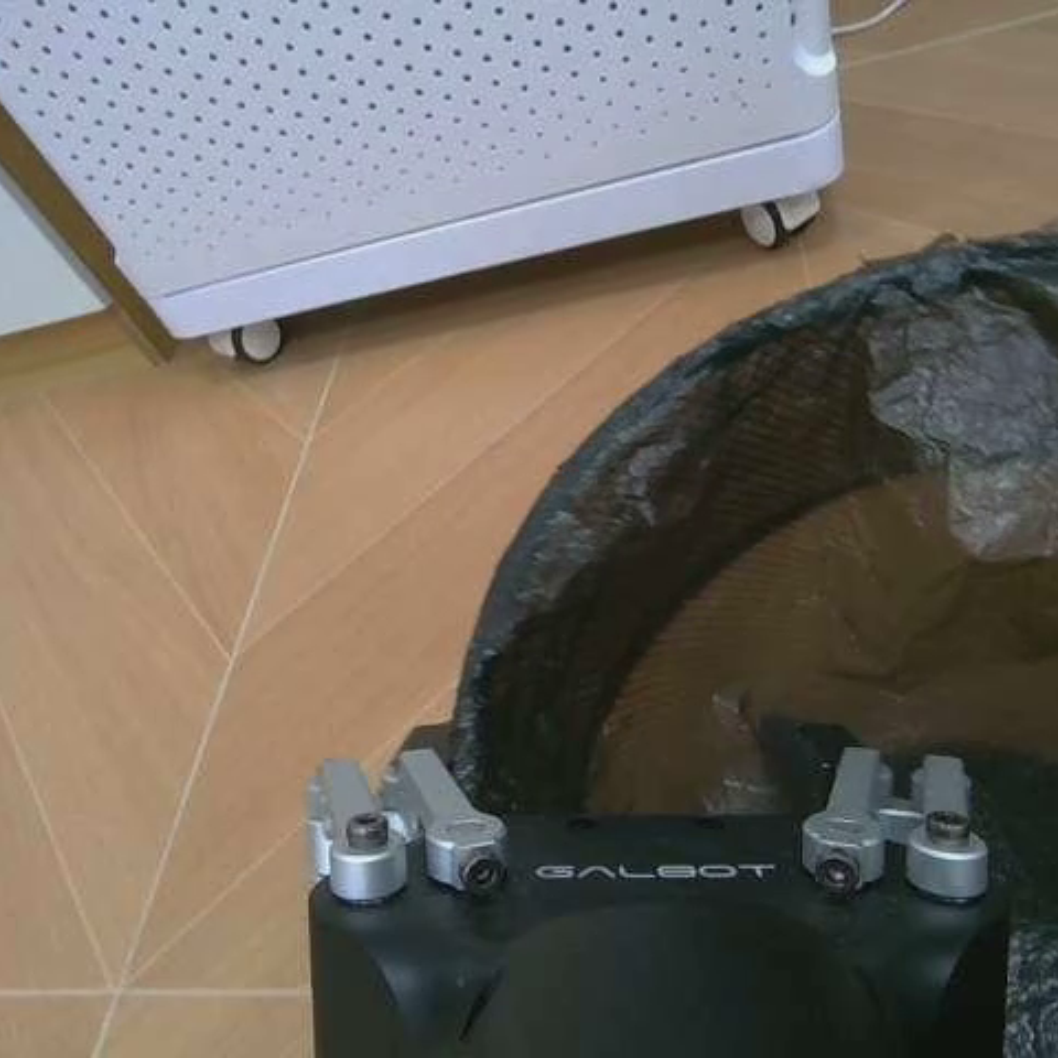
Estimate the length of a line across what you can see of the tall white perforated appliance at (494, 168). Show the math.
Real size ≈ 55.6 cm
Edges: (56, 168), (838, 168)
Size in the image = 838 - 56 = 782 px
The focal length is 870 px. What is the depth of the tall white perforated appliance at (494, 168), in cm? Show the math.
Distance = focal length × real size / size in the image = 870 × 55.6 / 782 = 61.9 cm
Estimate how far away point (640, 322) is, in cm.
66.0
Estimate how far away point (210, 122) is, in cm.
58.3
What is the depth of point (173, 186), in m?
0.62
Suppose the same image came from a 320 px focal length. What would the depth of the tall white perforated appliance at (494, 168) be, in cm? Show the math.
Distance = focal length × real size / size in the image = 320 × 55.6 / 782 = 22.8 cm
